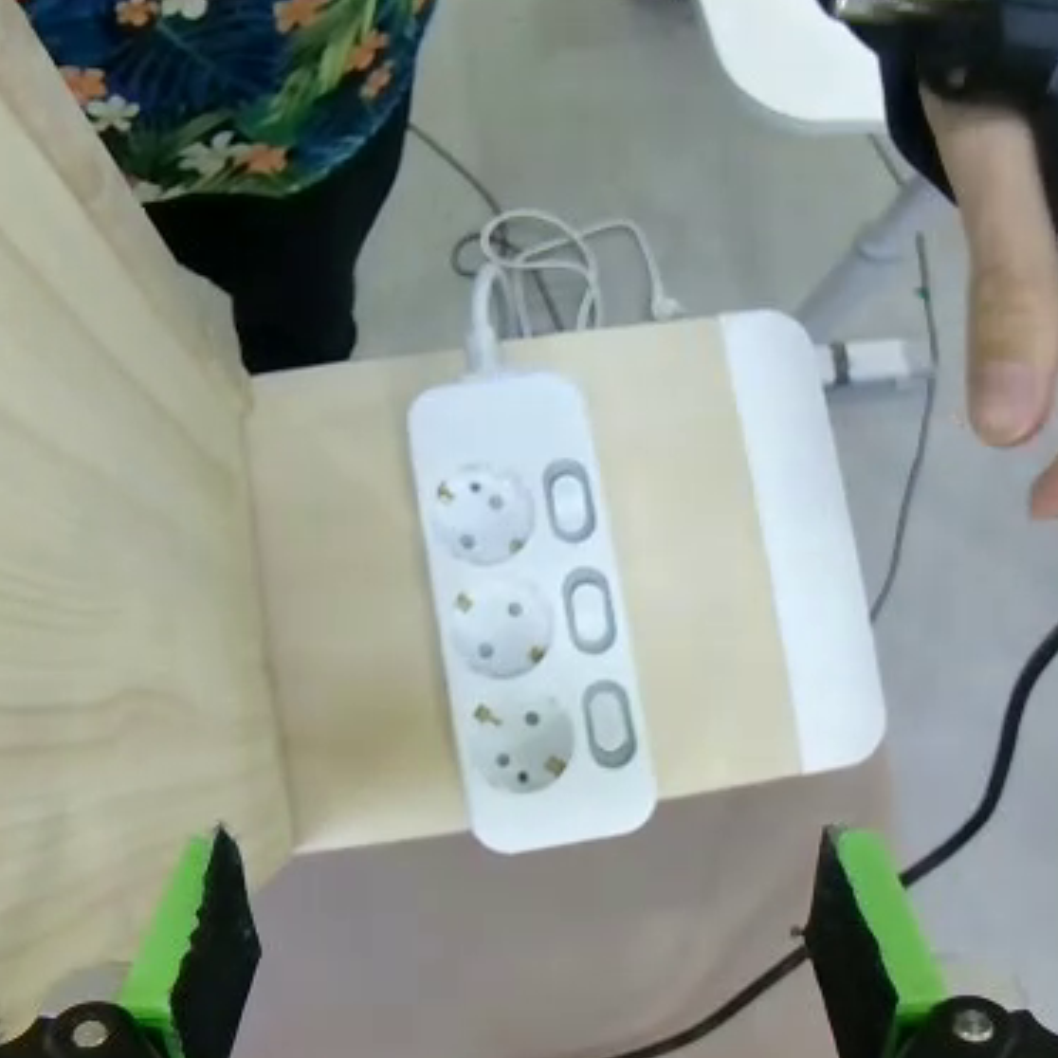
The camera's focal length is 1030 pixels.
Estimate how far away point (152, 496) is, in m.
0.266
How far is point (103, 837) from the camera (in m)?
0.191
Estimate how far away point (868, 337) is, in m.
1.448
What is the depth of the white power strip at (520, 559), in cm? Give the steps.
True size ~ 17.7 cm
Endpoints: (489, 375), (568, 843)
Size in pixels = sqrt((568 - 489)**2 + (843 - 375)**2) = 475 px
Distance from the camera = focal length * true size / size in pixels = 1030 * 17.7 / 475 = 38.4 cm
